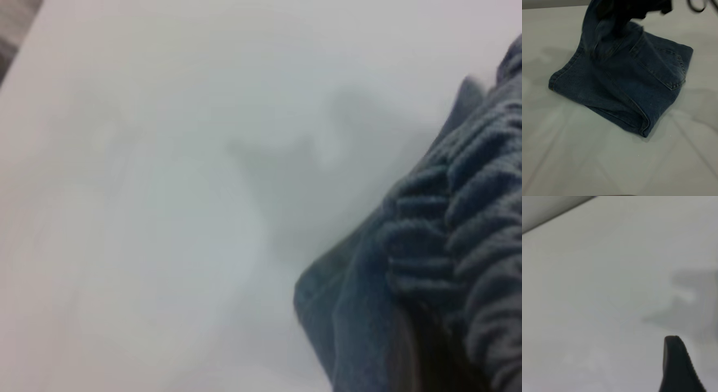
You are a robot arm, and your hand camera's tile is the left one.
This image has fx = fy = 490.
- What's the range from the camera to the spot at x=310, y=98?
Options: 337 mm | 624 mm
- 337 mm
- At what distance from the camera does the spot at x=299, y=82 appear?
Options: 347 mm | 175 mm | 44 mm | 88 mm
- 347 mm
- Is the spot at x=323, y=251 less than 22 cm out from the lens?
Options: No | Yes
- No
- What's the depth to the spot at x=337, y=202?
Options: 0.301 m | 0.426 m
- 0.301 m
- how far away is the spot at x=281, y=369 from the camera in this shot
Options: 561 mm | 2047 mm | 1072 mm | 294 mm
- 294 mm
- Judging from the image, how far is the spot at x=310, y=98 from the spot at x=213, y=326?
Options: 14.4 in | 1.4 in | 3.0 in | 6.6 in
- 6.6 in
